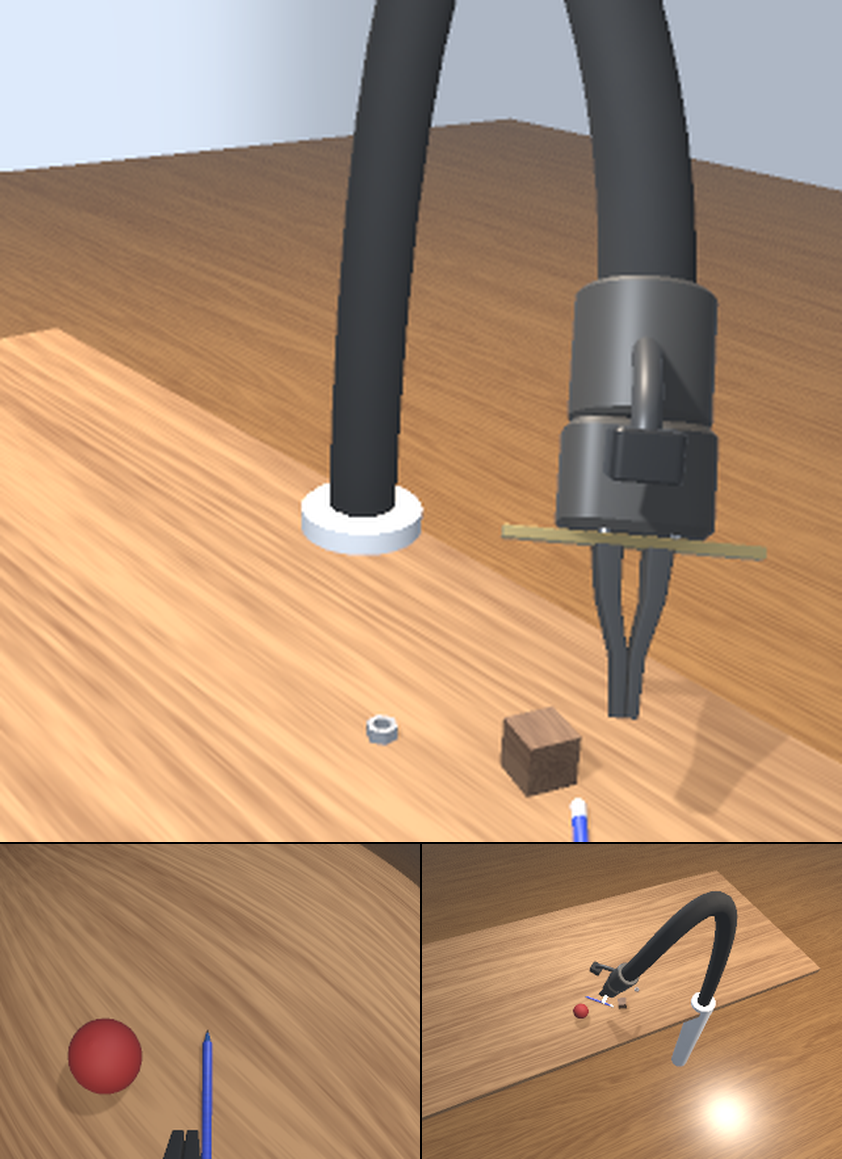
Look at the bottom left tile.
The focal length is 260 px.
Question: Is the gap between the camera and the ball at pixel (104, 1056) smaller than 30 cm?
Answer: Yep.

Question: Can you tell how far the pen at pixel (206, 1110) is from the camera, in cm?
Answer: It's about 18.4 cm away.

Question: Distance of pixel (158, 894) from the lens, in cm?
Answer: Roughly 31.3 cm from the viewpoint.

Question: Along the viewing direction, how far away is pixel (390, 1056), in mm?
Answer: It's 222 mm away.

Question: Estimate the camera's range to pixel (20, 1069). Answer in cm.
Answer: Looks like 19.8 cm.

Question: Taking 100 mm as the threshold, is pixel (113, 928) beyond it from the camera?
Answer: Yep.

